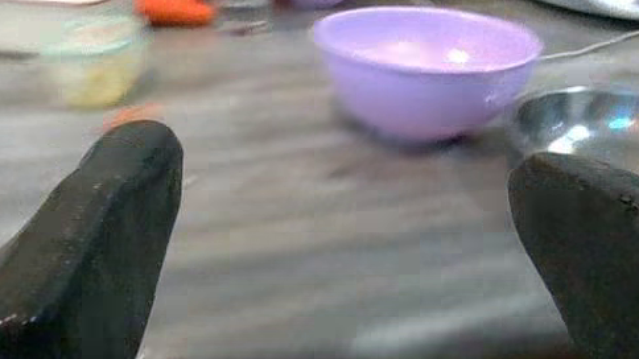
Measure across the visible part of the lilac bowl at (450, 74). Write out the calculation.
Real size ≈ 12.1 cm
Endpoints: (329, 74), (530, 74)
Apparent size = 530 - 329 = 201 px
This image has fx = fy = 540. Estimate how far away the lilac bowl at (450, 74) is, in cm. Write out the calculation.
Distance from the camera = focal length × real size / apparent size = 540 × 12.1 / 201 = 32.5 cm
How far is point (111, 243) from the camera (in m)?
0.068
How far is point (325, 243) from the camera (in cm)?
26.2
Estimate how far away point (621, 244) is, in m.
0.074
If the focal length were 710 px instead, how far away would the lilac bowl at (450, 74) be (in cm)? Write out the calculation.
Distance from the camera = focal length × real size / apparent size = 710 × 12.1 / 201 = 42.7 cm
